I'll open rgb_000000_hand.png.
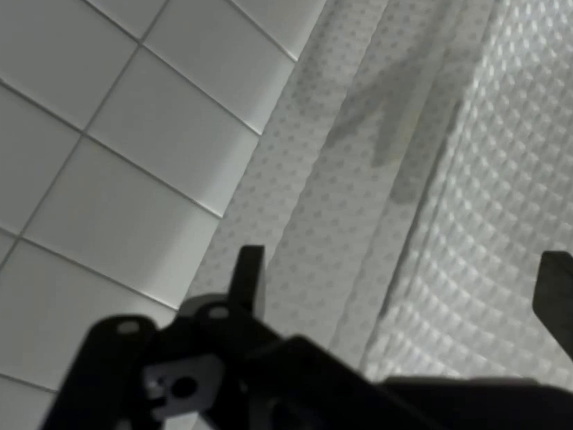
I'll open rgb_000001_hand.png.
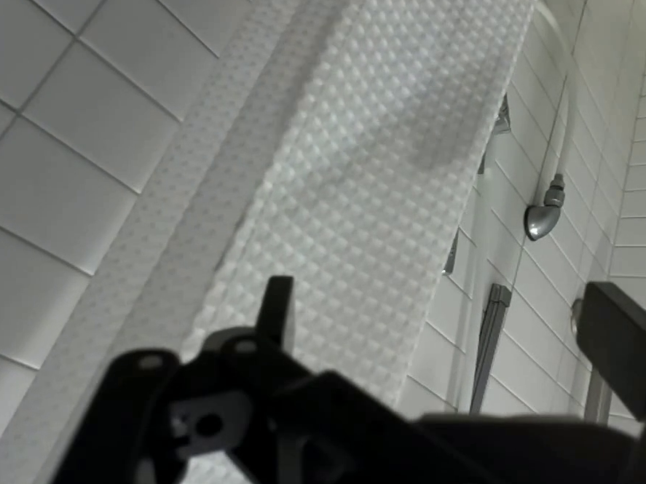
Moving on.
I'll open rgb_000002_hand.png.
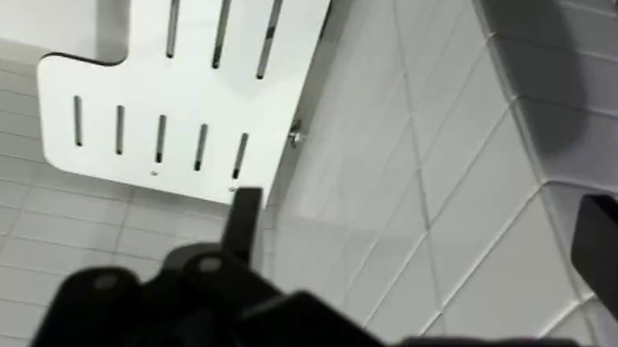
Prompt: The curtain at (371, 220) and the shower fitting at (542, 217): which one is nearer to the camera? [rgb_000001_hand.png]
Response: curtain

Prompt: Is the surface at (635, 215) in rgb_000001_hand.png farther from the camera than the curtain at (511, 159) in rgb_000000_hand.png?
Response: yes

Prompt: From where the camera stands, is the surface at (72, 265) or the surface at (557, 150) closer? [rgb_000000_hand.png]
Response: surface at (557, 150)

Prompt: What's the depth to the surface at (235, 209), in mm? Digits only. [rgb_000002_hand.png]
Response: 138

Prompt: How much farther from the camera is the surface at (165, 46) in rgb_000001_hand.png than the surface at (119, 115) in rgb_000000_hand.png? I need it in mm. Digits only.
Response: 98

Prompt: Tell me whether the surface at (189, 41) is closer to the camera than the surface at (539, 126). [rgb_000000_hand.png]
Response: no

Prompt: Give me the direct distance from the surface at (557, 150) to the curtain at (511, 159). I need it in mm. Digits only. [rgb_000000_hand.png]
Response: 24

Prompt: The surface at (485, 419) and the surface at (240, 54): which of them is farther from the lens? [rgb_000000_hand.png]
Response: surface at (240, 54)

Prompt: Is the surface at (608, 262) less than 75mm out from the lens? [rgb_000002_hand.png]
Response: no

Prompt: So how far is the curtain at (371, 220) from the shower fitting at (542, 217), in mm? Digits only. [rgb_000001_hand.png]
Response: 668

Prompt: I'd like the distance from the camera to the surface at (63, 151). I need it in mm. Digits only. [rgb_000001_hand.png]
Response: 411

